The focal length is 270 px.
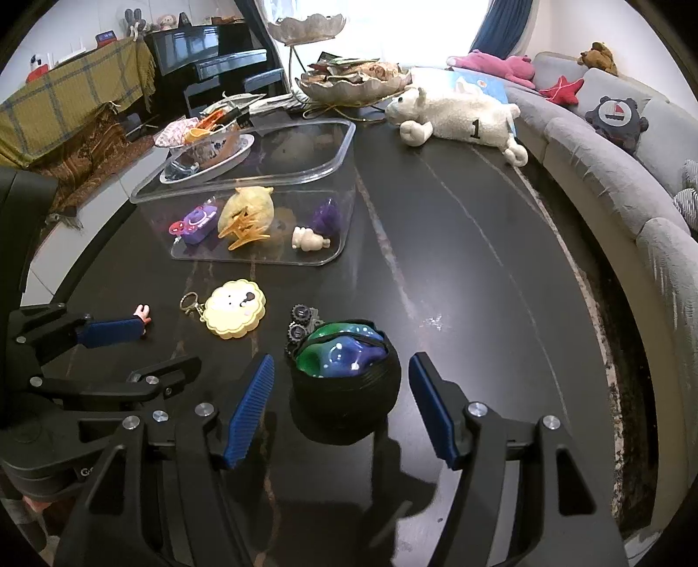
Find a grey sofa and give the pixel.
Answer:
(611, 175)

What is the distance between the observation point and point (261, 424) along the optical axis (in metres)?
0.160

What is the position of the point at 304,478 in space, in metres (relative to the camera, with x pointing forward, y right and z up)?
(0.135, -0.023, -0.122)

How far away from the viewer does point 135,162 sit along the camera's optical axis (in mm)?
1004

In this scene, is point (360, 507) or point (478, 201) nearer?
point (360, 507)

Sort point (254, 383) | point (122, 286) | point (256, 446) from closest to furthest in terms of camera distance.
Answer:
point (254, 383) → point (256, 446) → point (122, 286)

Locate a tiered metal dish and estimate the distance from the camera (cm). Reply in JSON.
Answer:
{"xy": [354, 79], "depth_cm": 44.2}

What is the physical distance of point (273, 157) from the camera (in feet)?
1.014

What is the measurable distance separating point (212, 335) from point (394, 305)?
156 millimetres

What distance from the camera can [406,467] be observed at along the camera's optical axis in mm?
135

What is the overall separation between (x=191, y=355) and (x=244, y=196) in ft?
0.406

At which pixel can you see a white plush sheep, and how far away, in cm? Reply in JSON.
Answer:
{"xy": [463, 118], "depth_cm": 39.4}

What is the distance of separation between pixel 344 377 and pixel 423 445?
0.267 feet

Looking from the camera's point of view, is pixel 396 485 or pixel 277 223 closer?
pixel 396 485

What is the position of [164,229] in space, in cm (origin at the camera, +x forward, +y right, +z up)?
(24.1, -19.3, 6.0)

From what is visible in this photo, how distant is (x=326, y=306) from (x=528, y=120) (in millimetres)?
1435

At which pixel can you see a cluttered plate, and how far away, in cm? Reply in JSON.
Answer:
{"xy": [205, 148], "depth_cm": 30.1}

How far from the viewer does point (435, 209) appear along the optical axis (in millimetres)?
294

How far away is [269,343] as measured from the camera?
0.202m

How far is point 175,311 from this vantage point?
9.03 inches

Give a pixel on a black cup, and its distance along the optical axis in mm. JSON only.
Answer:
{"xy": [347, 395], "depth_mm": 118}

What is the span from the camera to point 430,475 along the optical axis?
0.129 metres
